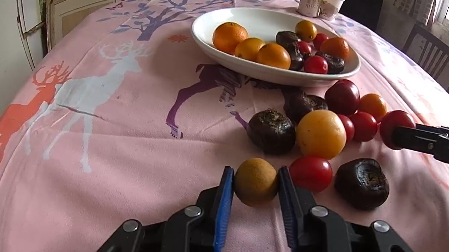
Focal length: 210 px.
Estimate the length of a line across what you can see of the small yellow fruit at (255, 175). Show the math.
Real size ≈ 2.8 cm
Edge pixels: (255, 158), (255, 206)
Apparent size = 206 - 158 = 48 px
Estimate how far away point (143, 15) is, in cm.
38.7
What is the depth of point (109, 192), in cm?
11.3
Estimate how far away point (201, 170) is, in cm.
14.6
